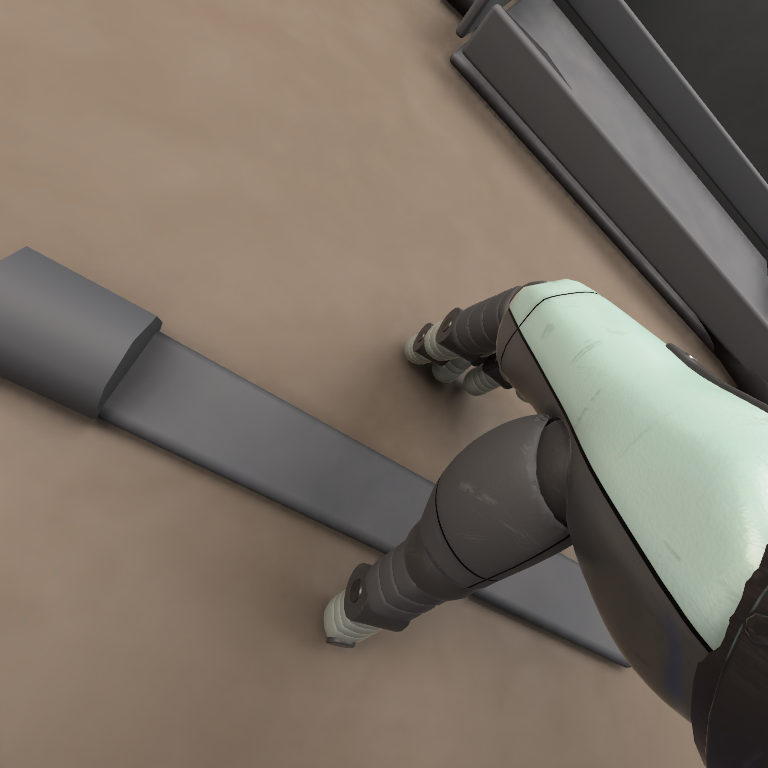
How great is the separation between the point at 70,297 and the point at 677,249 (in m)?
0.386

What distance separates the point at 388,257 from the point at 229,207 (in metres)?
0.081

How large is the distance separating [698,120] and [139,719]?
0.650 metres

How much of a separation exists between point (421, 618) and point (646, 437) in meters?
0.142

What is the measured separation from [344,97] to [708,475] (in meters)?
0.278

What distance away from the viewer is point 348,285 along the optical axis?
22.6cm

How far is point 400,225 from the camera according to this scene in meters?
0.259

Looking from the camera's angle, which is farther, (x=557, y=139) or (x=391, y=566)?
(x=557, y=139)

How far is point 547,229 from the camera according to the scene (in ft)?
1.108

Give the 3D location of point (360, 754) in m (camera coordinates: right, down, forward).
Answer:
(-0.008, 0.125, 0.160)

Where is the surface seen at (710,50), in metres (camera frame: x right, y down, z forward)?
(1.760, -1.798, 2.558)

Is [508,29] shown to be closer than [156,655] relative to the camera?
No

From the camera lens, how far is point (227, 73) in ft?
0.759

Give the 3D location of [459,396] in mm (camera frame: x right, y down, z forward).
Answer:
(38, 6, 239)

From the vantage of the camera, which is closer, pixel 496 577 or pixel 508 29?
pixel 496 577

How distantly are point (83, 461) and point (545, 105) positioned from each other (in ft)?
1.143

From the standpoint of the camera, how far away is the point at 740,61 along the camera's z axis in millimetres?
2536

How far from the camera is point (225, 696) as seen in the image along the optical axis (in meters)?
0.146

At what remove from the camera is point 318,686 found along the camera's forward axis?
0.160 meters

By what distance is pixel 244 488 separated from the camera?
0.169m

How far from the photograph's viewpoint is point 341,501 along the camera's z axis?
178 millimetres

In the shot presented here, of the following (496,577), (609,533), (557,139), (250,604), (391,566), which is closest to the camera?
(609,533)

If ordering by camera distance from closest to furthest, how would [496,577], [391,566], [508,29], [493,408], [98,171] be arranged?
[496,577], [391,566], [98,171], [493,408], [508,29]
